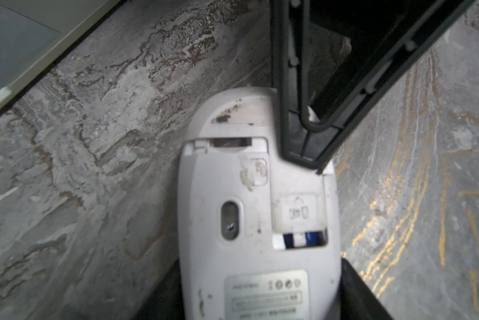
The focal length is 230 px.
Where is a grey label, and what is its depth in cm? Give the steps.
Pixel: (267, 299)
Edges: (225, 313), (309, 305)
Span in the image = √((309 − 225)² + (313 − 305)²) = 84 px
Physical span ≈ 2.7 cm
Distance from the camera = focal length × physical span ÷ span in the image = 230 × 2.7 ÷ 84 = 7.4 cm
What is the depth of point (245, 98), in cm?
8.8
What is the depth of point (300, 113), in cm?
8.0
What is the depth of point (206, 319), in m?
0.070
